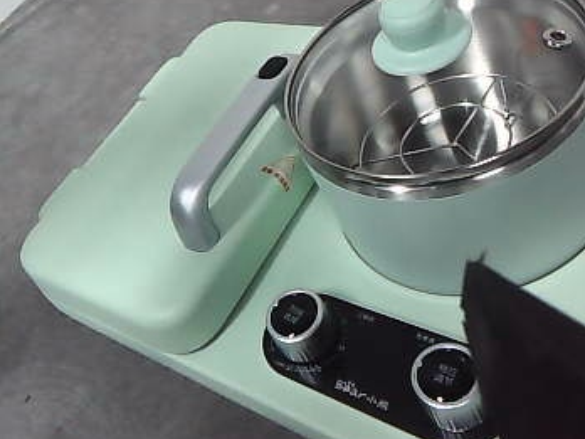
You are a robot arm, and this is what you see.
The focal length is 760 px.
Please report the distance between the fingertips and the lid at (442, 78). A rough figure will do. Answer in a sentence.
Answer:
It measures 27 cm.
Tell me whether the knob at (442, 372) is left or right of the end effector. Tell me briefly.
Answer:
Looks like right.
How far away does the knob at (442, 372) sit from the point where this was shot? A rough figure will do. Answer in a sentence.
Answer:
It's about 34 cm away.
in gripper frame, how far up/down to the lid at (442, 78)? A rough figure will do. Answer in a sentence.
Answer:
Go 5 cm down.
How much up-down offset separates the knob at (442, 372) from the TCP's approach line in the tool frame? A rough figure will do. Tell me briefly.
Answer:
A correction of 16 cm down.
